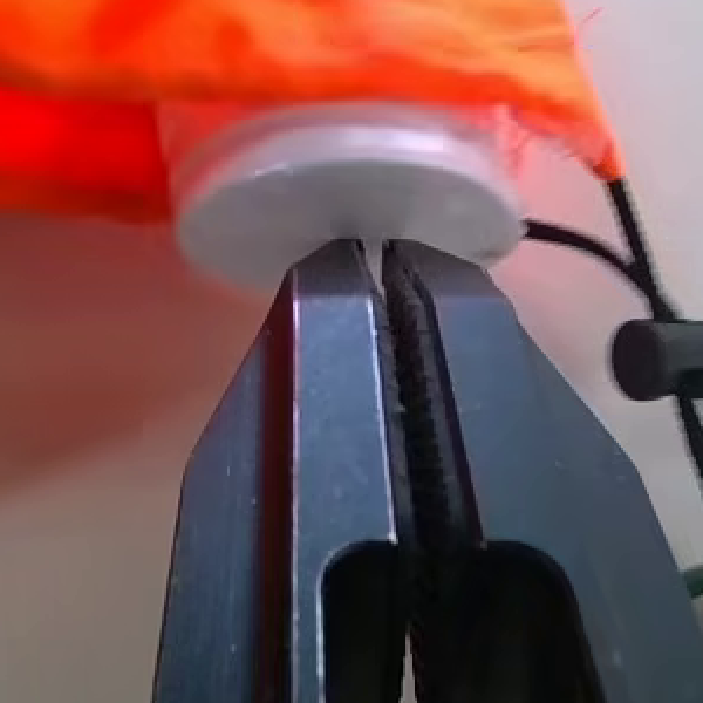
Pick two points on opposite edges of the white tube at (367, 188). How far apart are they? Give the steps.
True span ≈ 3.4 cm
Edge pixels: (174, 207), (510, 175)
Apparent span = √((510 − 174)² + (207 − 175)²) = 338 px
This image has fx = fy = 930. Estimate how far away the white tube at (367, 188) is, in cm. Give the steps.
Depth = focal length × true span ÷ apparent span = 930 × 3.4 ÷ 338 = 9.4 cm
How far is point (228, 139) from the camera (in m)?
0.094
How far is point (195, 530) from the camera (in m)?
0.061
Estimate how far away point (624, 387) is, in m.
0.116
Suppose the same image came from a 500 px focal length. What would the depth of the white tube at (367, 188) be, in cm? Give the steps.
Depth = focal length × true span ÷ apparent span = 500 × 3.4 ÷ 338 = 5.0 cm
